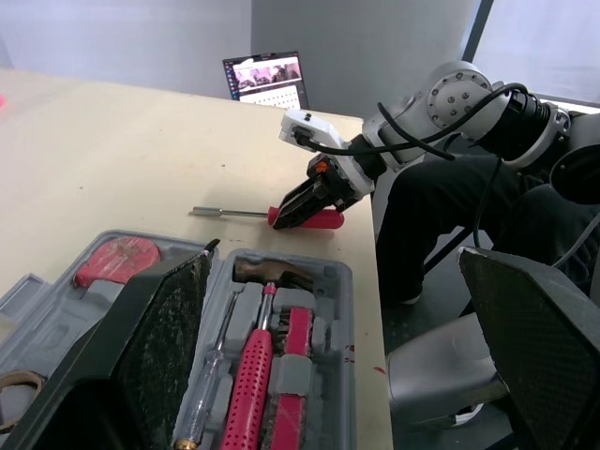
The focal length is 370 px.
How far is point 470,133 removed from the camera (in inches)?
13.15

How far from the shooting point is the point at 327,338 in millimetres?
286

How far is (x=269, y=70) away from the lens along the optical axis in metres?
1.012

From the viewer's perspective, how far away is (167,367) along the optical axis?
0.072 m

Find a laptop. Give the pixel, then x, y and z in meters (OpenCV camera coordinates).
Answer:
[264, 77], at (-0.103, -0.415, 1.006)

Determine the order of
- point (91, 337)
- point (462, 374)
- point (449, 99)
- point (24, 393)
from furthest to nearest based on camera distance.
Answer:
point (462, 374) > point (449, 99) > point (24, 393) > point (91, 337)

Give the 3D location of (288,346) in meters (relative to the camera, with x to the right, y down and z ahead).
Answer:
(-0.010, 0.088, 0.271)

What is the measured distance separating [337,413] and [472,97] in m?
0.273

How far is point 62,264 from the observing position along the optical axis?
0.326 metres

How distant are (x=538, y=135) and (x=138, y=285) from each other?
0.364 m

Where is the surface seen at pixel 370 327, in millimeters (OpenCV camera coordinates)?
(58, 85, 313)

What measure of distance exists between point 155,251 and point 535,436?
318 mm

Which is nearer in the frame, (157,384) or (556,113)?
(157,384)

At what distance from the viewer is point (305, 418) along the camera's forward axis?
23.5 centimetres

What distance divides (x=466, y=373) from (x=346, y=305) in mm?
180

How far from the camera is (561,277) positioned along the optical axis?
0.073 meters

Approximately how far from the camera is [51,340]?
26.0cm

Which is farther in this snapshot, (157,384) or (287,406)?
(287,406)
